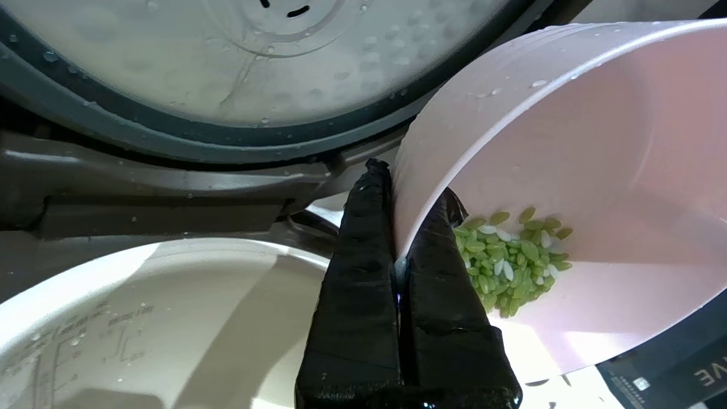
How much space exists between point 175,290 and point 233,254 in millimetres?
31

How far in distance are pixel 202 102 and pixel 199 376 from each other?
5.97 inches

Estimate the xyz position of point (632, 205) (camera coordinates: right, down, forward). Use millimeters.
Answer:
(107, 0, 166)

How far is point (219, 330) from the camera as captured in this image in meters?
0.211

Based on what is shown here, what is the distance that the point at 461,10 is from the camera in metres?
0.180

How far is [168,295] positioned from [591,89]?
0.632 feet

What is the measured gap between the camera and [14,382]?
0.453 ft

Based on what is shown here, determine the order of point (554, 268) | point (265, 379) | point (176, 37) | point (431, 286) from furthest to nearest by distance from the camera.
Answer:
point (265, 379)
point (554, 268)
point (176, 37)
point (431, 286)

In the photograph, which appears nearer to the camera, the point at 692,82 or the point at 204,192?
the point at 692,82

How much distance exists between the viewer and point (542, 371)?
169mm

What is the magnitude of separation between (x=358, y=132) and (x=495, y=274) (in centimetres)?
9.9

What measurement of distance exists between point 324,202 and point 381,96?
7.1cm

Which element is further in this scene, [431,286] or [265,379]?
[265,379]

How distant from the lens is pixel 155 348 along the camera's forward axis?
0.196 meters

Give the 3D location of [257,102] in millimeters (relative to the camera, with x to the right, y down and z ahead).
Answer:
(-44, -42, 169)

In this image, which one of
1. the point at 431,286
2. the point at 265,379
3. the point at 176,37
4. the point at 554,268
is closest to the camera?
the point at 431,286

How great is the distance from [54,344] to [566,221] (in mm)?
211

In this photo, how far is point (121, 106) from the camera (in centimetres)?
13.9

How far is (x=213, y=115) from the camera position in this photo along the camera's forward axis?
0.163 m

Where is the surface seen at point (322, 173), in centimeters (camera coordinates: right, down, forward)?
(-2.1, -1.6, 21.5)

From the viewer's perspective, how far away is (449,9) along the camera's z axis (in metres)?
0.176

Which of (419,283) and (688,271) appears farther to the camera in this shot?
(688,271)

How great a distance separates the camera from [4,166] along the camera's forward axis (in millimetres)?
124
